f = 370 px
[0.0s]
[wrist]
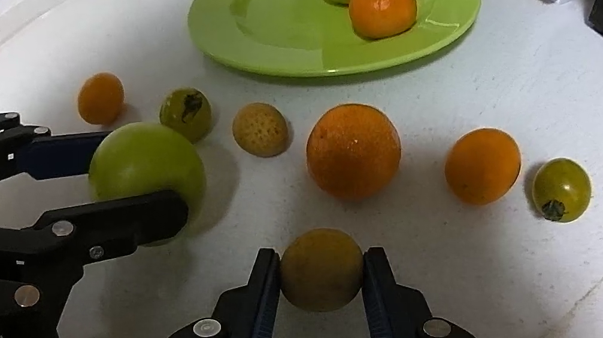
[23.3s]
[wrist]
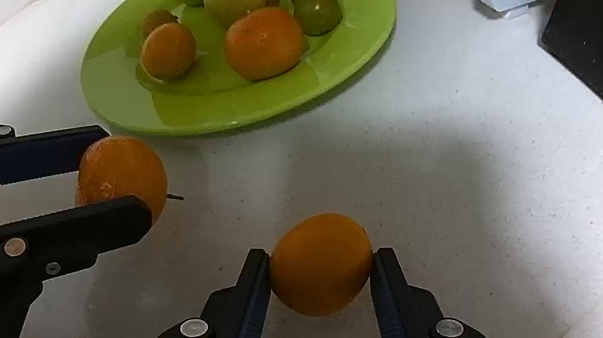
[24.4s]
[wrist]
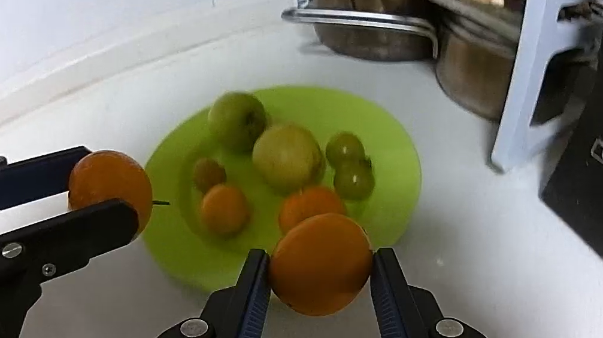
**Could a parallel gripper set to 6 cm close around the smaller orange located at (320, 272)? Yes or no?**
Yes.

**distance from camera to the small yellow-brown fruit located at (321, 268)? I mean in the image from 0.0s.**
10.4 cm.

